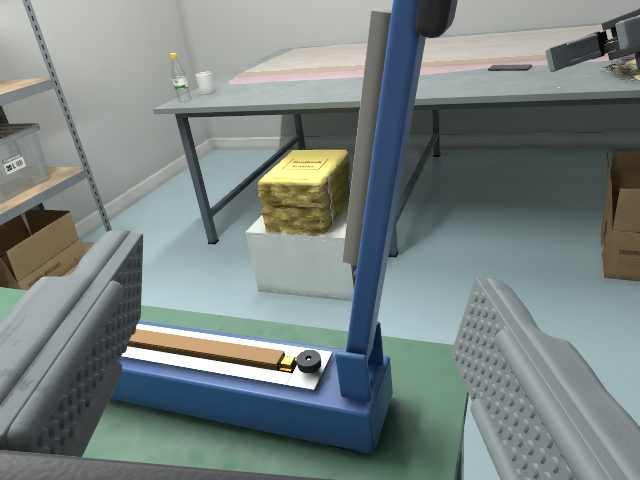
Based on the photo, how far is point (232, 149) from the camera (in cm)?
419.1

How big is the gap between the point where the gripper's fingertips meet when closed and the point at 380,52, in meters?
0.24

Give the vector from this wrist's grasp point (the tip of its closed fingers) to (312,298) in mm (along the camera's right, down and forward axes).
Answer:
(-28, 232, 2044)

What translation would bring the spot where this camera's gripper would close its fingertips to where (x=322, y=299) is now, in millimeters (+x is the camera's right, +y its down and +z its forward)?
(14, 234, 2028)

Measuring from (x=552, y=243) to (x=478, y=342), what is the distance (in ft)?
7.93

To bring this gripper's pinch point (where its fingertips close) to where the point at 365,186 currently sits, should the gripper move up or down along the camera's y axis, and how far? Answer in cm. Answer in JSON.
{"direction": "up", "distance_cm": 5.8}

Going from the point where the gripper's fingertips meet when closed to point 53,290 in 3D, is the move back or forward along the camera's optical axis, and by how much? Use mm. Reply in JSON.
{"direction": "back", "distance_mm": 45}

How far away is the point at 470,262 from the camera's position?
2.29 m

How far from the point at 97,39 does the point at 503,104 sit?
2405 millimetres

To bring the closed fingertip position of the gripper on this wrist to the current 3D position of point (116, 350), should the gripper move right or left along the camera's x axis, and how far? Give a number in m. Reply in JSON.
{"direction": "left", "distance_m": 0.046}

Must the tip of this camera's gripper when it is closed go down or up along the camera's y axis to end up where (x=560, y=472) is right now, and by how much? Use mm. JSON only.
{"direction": "down", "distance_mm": 28}

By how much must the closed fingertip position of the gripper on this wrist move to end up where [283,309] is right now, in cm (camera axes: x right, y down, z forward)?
(-14.8, 27.3, 200.0)

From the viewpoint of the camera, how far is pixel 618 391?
5.121 feet

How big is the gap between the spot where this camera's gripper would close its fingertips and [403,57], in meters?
0.23

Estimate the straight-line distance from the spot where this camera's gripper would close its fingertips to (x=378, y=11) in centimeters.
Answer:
24.9

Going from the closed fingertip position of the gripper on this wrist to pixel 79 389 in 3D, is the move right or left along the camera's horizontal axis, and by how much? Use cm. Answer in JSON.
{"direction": "left", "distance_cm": 4.5}

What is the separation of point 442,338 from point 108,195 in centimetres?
230.6

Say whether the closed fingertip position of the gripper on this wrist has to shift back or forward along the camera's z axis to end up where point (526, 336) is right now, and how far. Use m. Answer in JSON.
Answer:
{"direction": "back", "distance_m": 0.028}

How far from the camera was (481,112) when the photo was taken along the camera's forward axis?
340.1cm

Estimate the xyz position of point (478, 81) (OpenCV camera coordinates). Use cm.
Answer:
(63.1, -63.1, 205.9)
